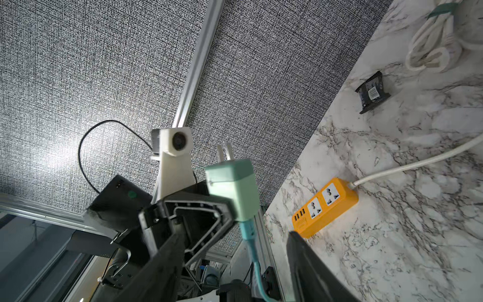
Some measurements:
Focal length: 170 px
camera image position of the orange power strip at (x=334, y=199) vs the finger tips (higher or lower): Higher.
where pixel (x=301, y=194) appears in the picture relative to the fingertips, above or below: Above.
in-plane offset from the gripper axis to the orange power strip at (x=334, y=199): 19.9 cm to the right / 15.4 cm down.
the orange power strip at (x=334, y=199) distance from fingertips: 32.1 cm.
